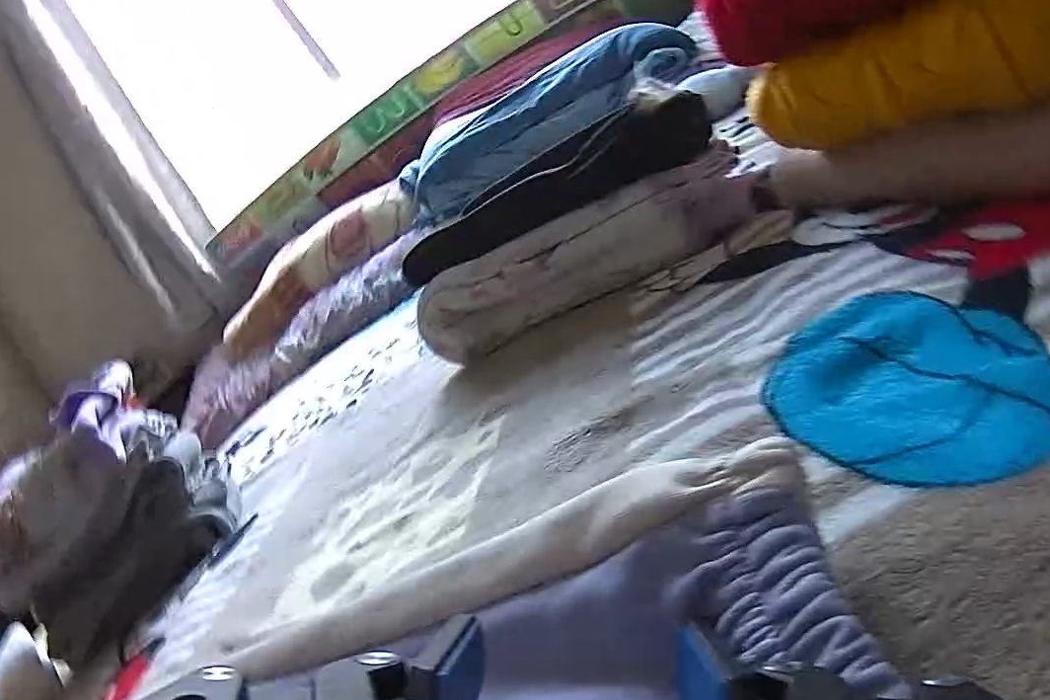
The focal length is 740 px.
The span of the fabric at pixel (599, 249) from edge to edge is 2.2 inches.
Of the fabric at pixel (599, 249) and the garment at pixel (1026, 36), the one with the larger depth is the fabric.
